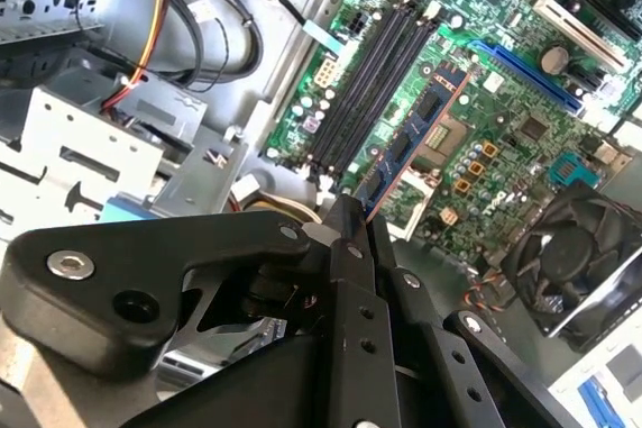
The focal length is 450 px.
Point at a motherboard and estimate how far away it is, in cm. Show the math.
Location: (555, 52)
Edge pixels: (336, 17), (622, 166)
Apparent size = sqrt((622 - 336)**2 + (166 - 17)**2) = 322 px
Physical size ~ 25.1 cm
Distance = focal length * physical size / apparent size = 450 * 25.1 / 322 = 35.1 cm
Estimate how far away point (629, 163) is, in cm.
34.0
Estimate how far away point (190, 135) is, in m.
0.32
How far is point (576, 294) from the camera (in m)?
0.29
